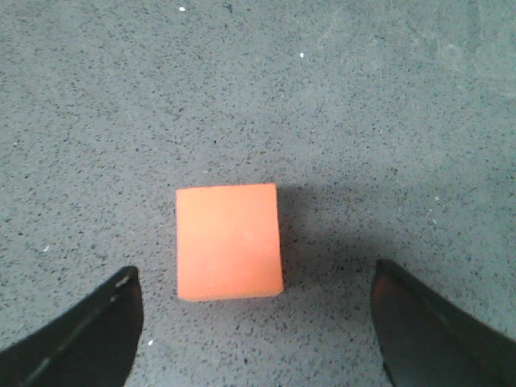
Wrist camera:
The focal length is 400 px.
Question: Left or right of the gripper: the lone cube near (x=230, y=242)?
Answer: left

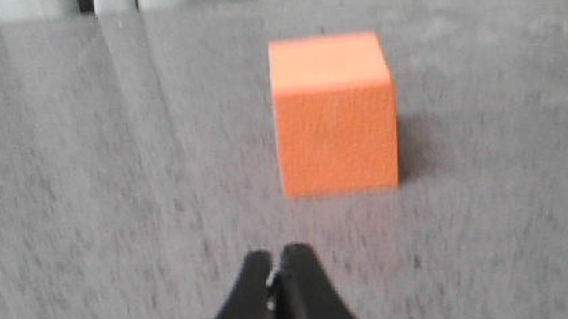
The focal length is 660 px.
Question: Left or right of the gripper: the orange cube near (x=332, y=113)?
Answer: right

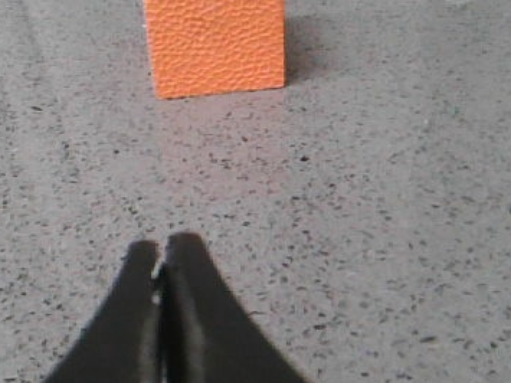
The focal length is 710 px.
Question: Left or right of the gripper: the pebbled orange cube near (x=212, y=7)?
Answer: right

